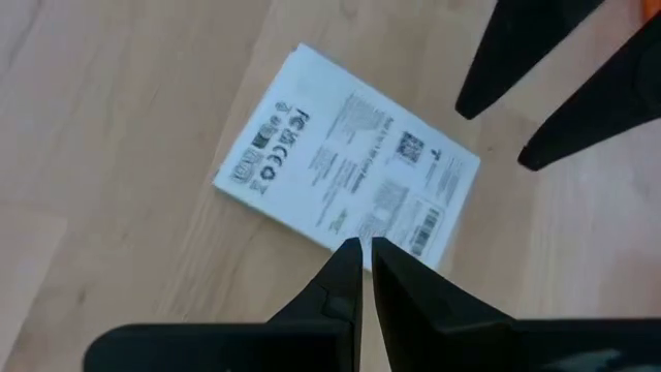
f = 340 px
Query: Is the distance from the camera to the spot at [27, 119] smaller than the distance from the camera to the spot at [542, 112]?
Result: Yes.
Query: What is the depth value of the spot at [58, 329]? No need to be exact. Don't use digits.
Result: Fourteen centimetres.
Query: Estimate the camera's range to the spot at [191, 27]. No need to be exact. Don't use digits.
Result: Seventeen centimetres.
